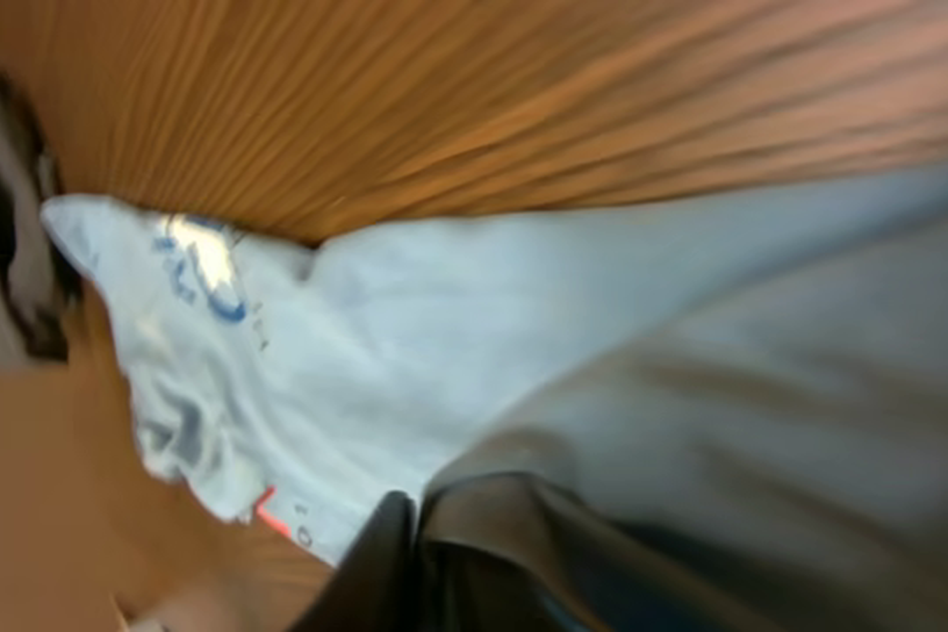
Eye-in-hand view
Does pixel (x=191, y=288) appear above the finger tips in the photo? Yes.
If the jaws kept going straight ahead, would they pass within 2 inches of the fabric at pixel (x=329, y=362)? No.
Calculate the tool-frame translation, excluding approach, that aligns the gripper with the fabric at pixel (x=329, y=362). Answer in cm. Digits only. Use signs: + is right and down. [-4.3, 5.1]
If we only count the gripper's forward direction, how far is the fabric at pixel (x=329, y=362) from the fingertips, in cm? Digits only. 14.4
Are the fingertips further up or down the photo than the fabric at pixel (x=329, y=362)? Down.
